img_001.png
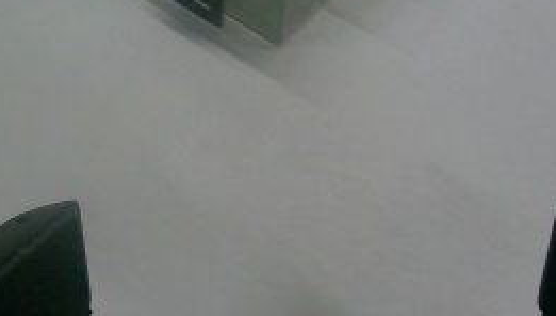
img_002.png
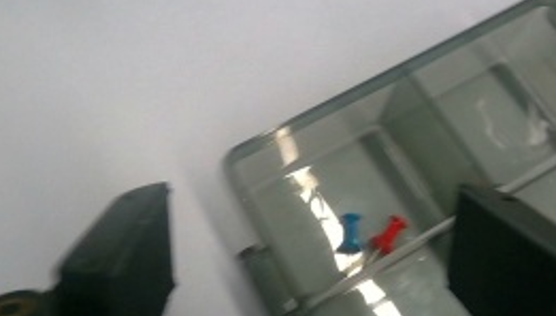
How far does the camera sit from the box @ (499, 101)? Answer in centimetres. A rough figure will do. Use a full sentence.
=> The distance between the lens and the box @ (499, 101) is 19 cm.
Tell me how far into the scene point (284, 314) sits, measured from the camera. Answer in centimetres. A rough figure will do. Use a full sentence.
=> In camera coordinates, point (284, 314) has a depth of 13 cm.
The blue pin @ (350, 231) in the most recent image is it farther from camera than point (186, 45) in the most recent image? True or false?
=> False
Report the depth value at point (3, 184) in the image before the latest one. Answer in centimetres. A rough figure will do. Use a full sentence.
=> The distance between the lens and point (3, 184) in the image before the latest one is 16 cm.
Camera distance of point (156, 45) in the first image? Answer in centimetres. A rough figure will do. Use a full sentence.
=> Along the camera's viewing axis, point (156, 45) in the first image is 20 cm out.
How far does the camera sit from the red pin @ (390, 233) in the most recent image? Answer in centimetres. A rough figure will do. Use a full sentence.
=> In camera coordinates, the red pin @ (390, 233) in the most recent image has a depth of 17 cm.
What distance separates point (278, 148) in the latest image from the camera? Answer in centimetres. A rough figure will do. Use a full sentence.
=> From the look of it, point (278, 148) in the latest image is 15 cm from the camera.
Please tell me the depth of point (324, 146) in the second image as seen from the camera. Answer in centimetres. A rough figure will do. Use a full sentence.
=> The depth of point (324, 146) in the second image is 18 cm.
